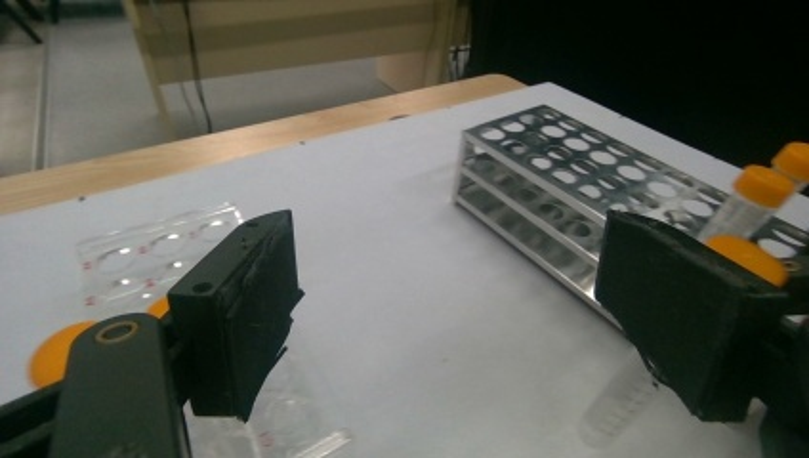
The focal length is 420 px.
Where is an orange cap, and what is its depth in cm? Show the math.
Position in the image: (762, 186)
Opposite edges: (754, 201), (773, 172)
Apparent size = sqrt((773 - 754)**2 + (201 - 172)**2) = 35 px
Physical size ~ 1.5 cm
Distance from the camera = focal length * physical size / apparent size = 420 * 1.5 / 35 = 18.0 cm
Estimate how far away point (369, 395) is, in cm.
23.3
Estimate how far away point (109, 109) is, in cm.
195.0
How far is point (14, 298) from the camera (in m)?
0.27
